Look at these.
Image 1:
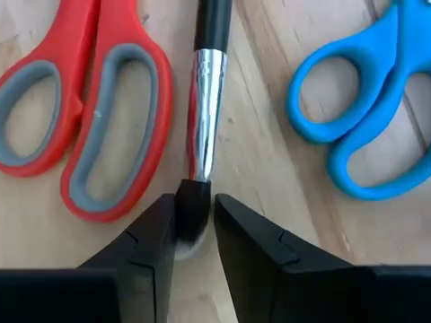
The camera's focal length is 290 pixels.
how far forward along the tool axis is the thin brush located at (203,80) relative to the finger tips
0.010 metres
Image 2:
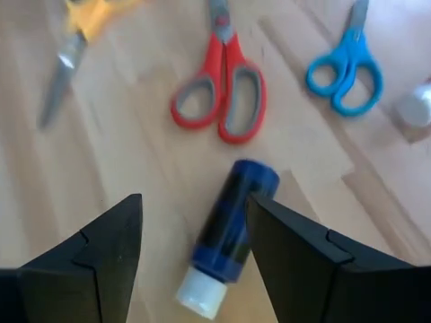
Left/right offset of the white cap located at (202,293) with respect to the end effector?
0.007 metres right
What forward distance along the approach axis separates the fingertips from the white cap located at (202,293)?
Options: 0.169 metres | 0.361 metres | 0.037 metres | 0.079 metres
0.037 metres
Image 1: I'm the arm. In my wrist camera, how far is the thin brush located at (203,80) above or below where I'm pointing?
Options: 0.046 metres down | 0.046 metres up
0.046 metres up
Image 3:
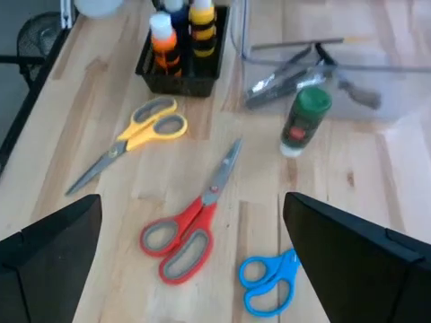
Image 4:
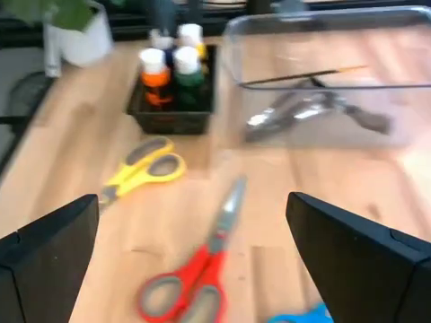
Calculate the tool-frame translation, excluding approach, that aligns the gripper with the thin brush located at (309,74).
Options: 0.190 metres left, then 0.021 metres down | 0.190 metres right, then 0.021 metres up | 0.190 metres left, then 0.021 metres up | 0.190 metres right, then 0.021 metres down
0.190 metres right, then 0.021 metres up
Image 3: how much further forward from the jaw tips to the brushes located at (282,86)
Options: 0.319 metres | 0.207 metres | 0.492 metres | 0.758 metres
0.319 metres
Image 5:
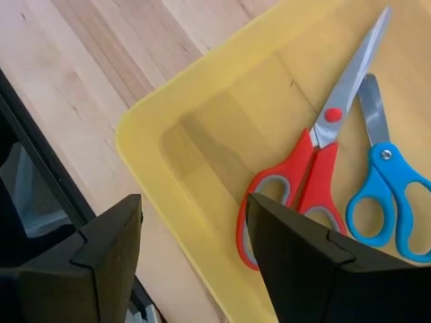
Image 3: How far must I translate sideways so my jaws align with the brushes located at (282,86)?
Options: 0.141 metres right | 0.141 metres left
0.141 metres right
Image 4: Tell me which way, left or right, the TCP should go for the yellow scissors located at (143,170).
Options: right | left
left
